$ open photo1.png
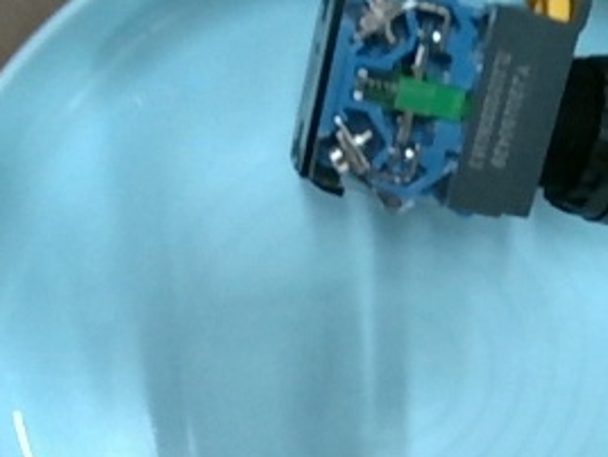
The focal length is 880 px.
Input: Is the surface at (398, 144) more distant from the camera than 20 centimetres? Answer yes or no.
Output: no
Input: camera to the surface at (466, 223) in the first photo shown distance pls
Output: Looks like 17.8 centimetres.
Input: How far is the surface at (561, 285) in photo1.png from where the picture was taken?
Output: It's roughly 18.3 centimetres from the lens.
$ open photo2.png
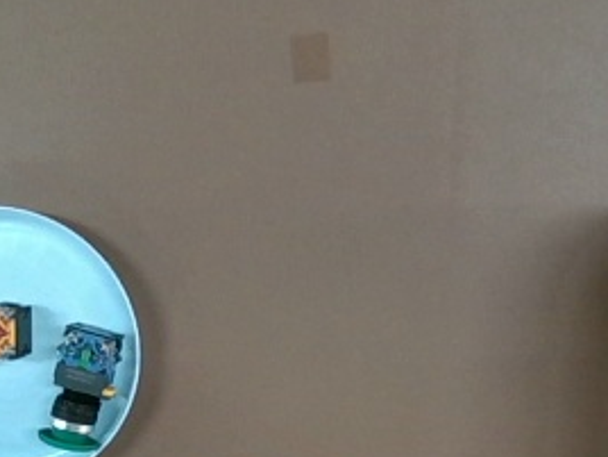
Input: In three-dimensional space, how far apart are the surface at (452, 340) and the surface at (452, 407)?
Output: 4.6 centimetres or so.
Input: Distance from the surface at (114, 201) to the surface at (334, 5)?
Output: They're about 18.7 centimetres apart.
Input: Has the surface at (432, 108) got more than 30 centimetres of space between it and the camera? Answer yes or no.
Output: yes
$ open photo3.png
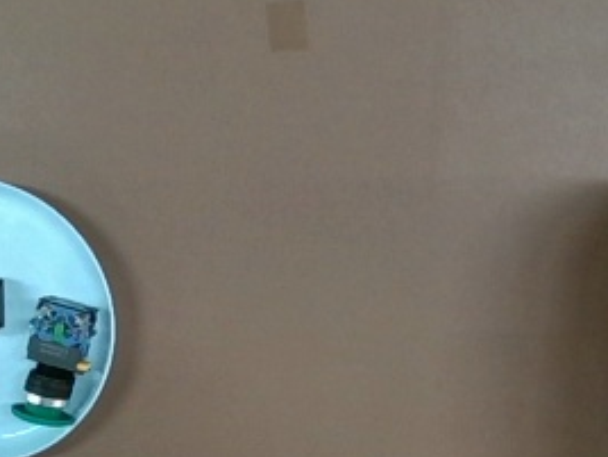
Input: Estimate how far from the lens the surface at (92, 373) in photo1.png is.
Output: Approximately 17.6 centimetres.
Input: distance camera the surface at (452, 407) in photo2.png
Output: Around 57.3 centimetres.
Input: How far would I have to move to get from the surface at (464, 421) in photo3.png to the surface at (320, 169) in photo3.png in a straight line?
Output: 19.0 centimetres
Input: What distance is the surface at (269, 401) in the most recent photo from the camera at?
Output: Around 57.6 centimetres.
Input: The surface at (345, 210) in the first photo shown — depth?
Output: I'd say 17.5 centimetres.
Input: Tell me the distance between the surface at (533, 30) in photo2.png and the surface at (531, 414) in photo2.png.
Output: My estimate is 24.6 centimetres.
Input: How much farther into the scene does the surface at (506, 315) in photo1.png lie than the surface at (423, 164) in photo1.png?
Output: It's 3.8 centimetres deeper.
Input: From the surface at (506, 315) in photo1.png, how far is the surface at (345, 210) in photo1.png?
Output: Around 4.2 centimetres, point to point.
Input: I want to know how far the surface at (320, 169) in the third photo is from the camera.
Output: Looks like 57.2 centimetres.
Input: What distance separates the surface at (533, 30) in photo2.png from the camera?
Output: It's roughly 57.2 centimetres from the lens.
